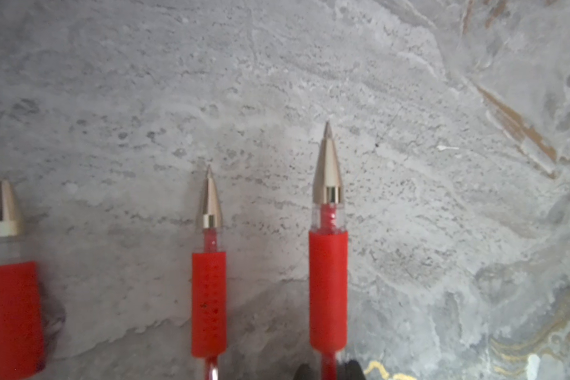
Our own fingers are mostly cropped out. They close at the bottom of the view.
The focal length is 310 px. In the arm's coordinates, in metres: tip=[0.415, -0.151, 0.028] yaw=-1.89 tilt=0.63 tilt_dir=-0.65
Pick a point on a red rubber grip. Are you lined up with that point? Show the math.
Red rubber grip: pixel (11, 281)
Spot straight below the gripper: (330, 374)
Gap right in the picture ≈ -0.088 m
Gap up in the picture ≈ 0.029 m
Picture right, in the arm's axes = (cos(yaw), sin(yaw)) = (cos(-1.89), sin(-1.89)) = (-0.314, -0.949)
Picture up, in the arm's axes = (-sin(yaw), cos(yaw)) = (0.949, -0.314)
Move = gap right · picture right + gap up · picture up = -0.088 · (-0.314, -0.949) + 0.029 · (0.949, -0.314) = (0.055, 0.074) m
Goal = tip + move = (0.415, -0.151) + (0.055, 0.074) = (0.470, -0.077) m
Length of the move = √(0.055² + 0.074²) = 0.092 m
Lined up (within 0.02 m)? 0.092 ≥ 0.02, so no
